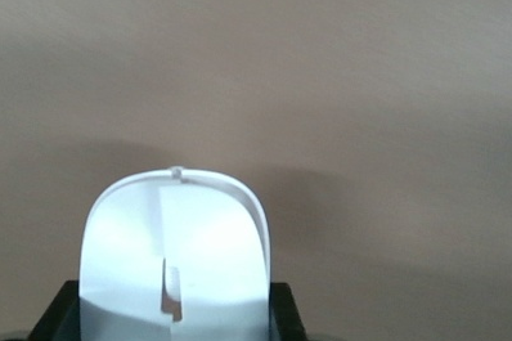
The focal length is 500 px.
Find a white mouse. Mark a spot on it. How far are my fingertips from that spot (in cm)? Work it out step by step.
Where the fingertips would meet: pixel (176, 325), depth ≈ 16.4 cm
White mouse: pixel (175, 239), depth ≈ 13.5 cm
Ahead = object depth - fingertip depth = 13.5 - 16.4 = -2.9 cm
Right of the fingertips ≈ 0.2 cm
Down from the fingertips ≈ -3.4 cm
Distance = sqrt(ahead^2 + right^2 + down^2) = sqrt((-2.9)^2 + 0.2^2 + (-3.4)^2) = 4.5 cm
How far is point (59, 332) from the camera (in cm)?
12.9
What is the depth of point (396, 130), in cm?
19.5
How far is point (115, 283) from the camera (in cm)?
13.8
